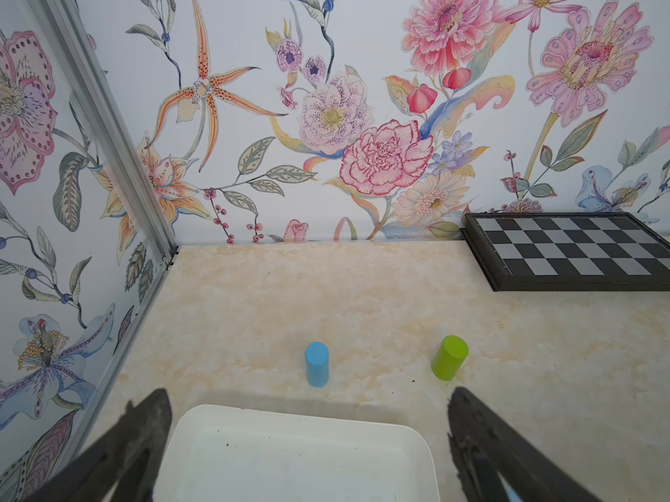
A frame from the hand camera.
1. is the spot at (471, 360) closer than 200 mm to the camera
No.
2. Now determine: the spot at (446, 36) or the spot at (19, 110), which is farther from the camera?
The spot at (446, 36).
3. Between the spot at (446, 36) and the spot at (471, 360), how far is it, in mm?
420 mm.
